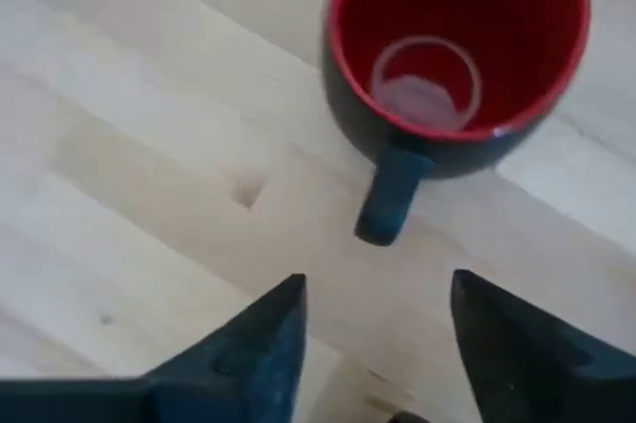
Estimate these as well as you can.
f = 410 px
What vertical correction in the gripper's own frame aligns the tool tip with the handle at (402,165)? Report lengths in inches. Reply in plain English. The gripper should go 0.9 inches up.
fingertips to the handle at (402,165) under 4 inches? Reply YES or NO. YES
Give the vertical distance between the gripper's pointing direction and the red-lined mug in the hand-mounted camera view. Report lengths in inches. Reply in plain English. I'd say 2.3 inches up.
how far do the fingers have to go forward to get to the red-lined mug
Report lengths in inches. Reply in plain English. About 5.7 inches along the axis.
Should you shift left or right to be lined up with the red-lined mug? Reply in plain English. Should be right.
